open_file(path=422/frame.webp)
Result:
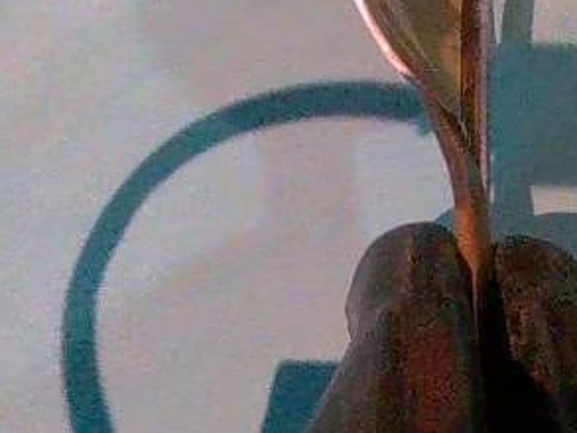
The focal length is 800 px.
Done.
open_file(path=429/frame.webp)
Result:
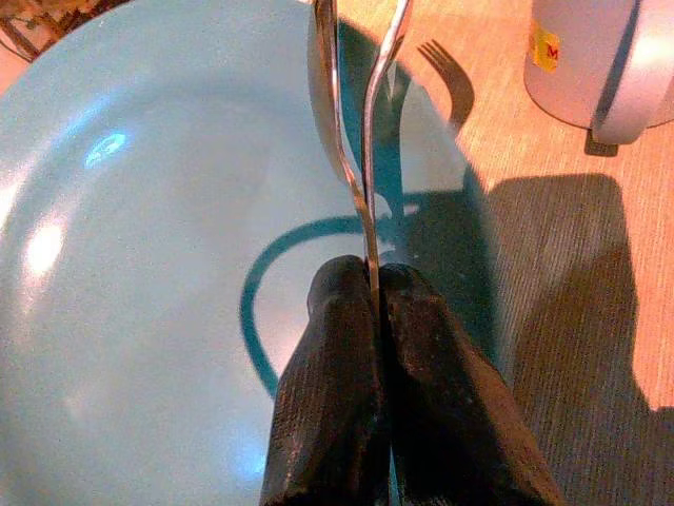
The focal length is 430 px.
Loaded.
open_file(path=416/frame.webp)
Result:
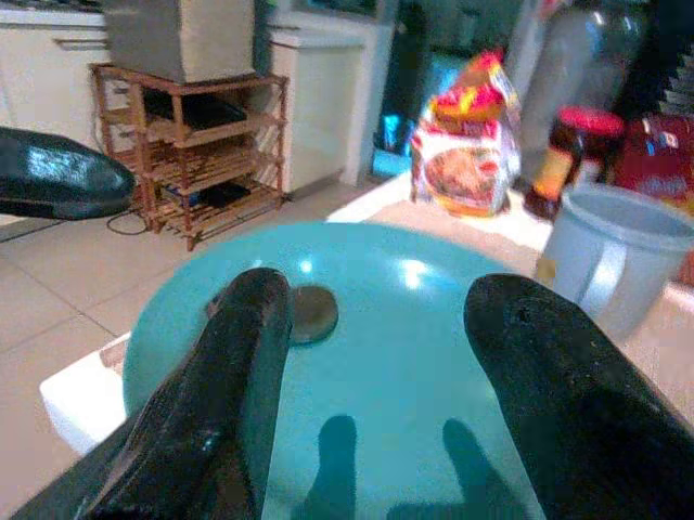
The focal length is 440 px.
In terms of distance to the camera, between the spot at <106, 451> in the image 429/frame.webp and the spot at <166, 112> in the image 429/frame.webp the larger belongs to the spot at <166, 112> in the image 429/frame.webp.
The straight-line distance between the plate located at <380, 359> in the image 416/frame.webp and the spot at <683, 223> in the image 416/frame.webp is 208 millimetres.
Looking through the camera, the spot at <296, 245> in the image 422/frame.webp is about 121 millimetres away.
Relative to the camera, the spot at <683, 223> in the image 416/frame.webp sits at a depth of 268 millimetres.
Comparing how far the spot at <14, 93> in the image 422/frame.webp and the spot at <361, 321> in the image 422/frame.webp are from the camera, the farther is the spot at <14, 93> in the image 422/frame.webp.
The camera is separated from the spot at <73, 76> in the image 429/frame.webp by 161 millimetres.
